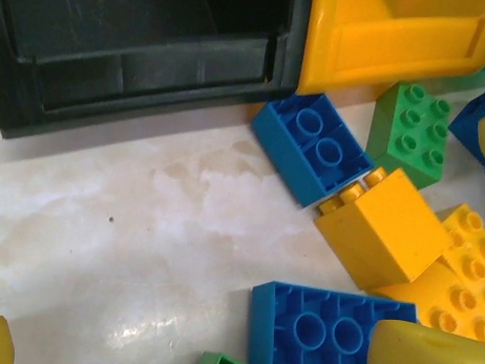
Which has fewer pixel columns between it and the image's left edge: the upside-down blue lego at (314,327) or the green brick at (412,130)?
the upside-down blue lego

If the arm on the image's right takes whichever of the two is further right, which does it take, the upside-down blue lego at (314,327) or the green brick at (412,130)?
the green brick

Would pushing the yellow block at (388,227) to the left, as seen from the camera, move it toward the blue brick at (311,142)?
yes

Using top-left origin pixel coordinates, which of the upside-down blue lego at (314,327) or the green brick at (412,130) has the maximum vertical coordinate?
the upside-down blue lego

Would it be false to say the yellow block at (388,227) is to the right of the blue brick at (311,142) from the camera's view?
no

